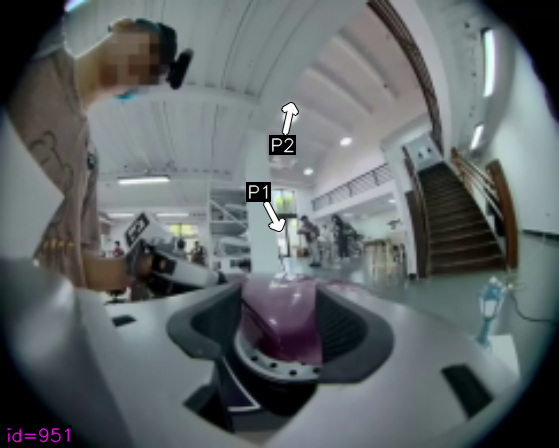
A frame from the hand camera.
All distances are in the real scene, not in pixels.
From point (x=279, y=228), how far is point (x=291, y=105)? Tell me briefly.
Approximately 6.23 meters.
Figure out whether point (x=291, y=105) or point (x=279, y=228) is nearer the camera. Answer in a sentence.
Point (x=291, y=105) is the nearer one.
